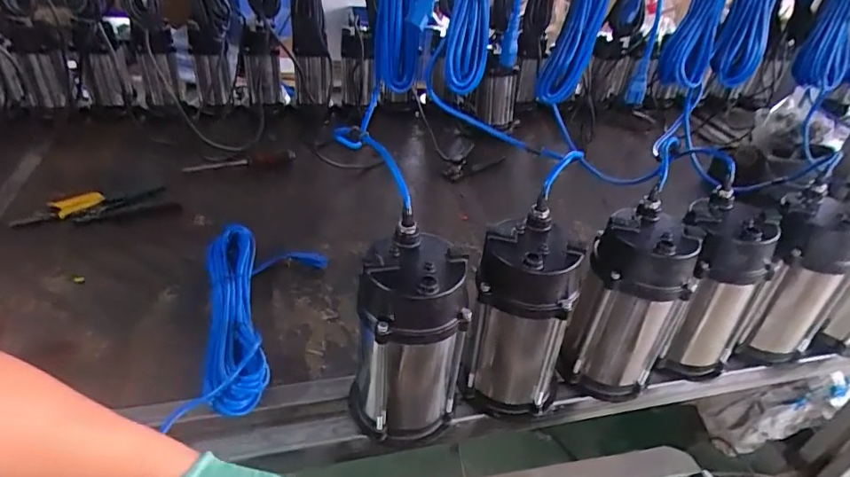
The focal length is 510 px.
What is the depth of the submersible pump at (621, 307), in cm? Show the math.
Edges: (656, 188), (593, 396)
Actual span ≈ 29.8 cm
Apparent span = √((656 − 593)² + (396 − 188)²) = 217 px
Distance = focal length × actual span ÷ apparent span = 510 × 29.8 ÷ 217 = 70.0 cm
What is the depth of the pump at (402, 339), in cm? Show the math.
Edges: (411, 213), (394, 443)
Actual span ≈ 28.3 cm
Apparent span = √((411 − 394)² + (443 − 213)²) = 231 px
Distance = focal length × actual span ÷ apparent span = 510 × 28.3 ÷ 231 = 62.5 cm
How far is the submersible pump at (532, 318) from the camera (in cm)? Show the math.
Edges: (541, 197), (501, 413)
Actual span ≈ 28.3 cm
Apparent span = √((541 − 501)² + (413 − 197)²) = 220 px
Distance = focal length × actual span ÷ apparent span = 510 × 28.3 ÷ 220 = 65.6 cm
